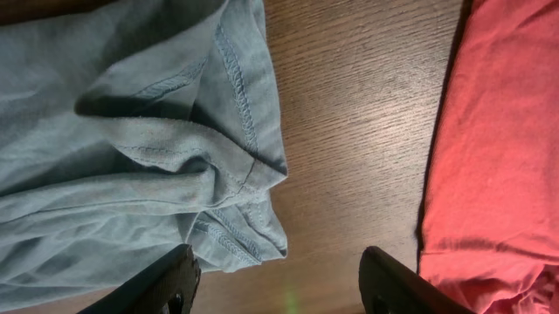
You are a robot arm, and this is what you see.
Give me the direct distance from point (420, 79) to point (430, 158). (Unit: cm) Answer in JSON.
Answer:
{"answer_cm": 5.7}
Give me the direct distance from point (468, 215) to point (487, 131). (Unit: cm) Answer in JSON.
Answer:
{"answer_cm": 7.5}
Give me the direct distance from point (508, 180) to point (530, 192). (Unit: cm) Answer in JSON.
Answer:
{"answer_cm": 2.7}
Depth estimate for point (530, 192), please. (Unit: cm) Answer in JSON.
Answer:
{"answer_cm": 20.5}
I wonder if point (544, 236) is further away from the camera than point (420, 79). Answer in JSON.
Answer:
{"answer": true}
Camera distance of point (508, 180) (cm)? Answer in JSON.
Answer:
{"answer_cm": 19.6}
